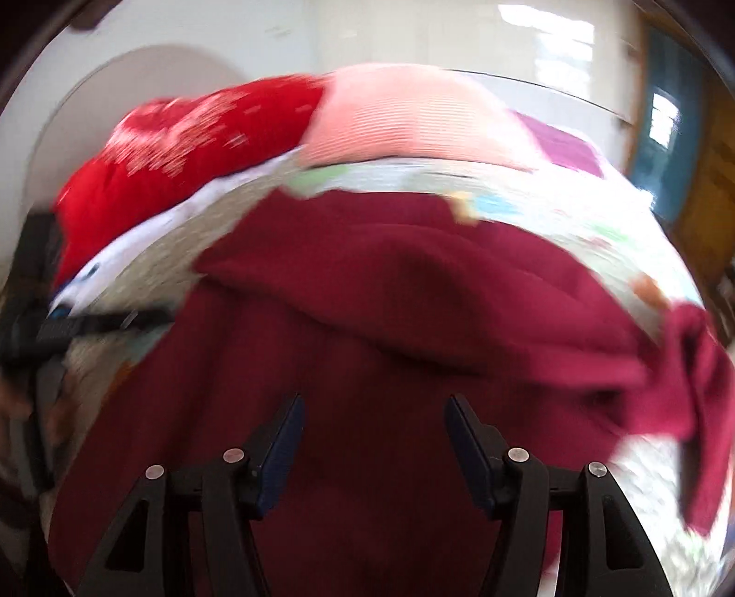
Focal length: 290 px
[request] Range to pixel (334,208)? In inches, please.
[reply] ~11.2 in
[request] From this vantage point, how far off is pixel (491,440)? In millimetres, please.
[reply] ~75 mm
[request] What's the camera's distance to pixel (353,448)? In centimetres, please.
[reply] ~11.8 cm
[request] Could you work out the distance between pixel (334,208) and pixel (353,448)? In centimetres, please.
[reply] ~23.3 cm
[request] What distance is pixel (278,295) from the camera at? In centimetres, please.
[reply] ~18.9 cm
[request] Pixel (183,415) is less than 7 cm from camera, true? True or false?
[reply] False
